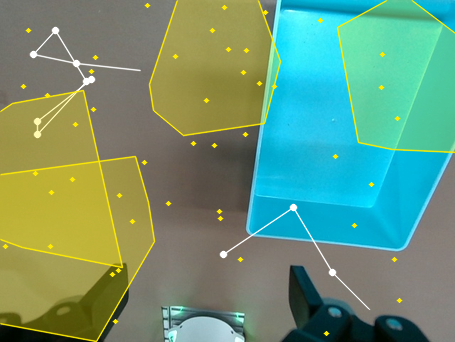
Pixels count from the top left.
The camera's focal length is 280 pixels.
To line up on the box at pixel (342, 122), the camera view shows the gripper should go up.
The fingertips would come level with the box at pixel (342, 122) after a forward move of 28 cm.
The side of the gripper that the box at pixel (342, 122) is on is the right.
